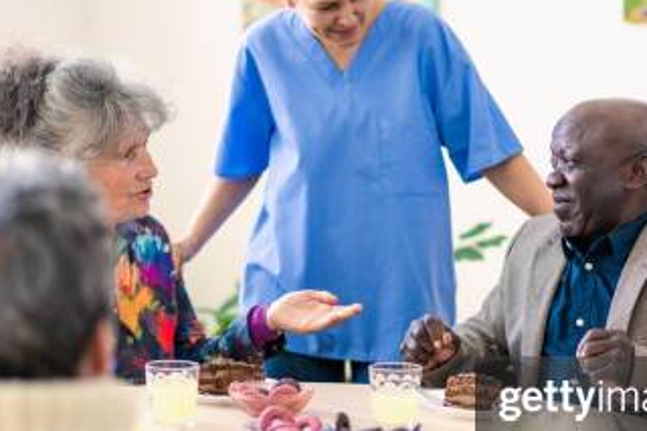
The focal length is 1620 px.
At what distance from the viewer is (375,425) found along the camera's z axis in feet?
7.97

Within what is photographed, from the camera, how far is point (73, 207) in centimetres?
132

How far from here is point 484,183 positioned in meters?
5.09

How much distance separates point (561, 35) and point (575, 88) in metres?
0.17

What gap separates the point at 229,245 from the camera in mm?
5643

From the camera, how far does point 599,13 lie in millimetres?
4844

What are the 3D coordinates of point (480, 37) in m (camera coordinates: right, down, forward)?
(0.49, -0.55, 5.05)

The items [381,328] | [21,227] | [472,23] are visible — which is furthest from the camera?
[472,23]

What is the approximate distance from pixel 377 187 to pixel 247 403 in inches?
38.8

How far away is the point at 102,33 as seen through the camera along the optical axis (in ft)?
19.1

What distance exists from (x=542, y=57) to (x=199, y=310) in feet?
5.10

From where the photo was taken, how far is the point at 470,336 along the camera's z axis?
2844mm

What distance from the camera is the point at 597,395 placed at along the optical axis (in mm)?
2474

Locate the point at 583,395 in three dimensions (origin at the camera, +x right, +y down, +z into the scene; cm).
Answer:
(41, 28, 253)

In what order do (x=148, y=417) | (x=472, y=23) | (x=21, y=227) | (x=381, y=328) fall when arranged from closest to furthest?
(x=21, y=227) → (x=148, y=417) → (x=381, y=328) → (x=472, y=23)

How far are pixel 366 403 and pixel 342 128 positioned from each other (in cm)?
89

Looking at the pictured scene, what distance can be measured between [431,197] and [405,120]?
0.18m

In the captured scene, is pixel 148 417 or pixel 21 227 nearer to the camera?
pixel 21 227

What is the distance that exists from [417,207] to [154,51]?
2537 mm

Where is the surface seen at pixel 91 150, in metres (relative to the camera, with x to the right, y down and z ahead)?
(-0.39, -0.11, 2.73)

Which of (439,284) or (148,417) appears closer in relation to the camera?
(148,417)

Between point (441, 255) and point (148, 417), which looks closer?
point (148, 417)

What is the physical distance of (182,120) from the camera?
571 centimetres
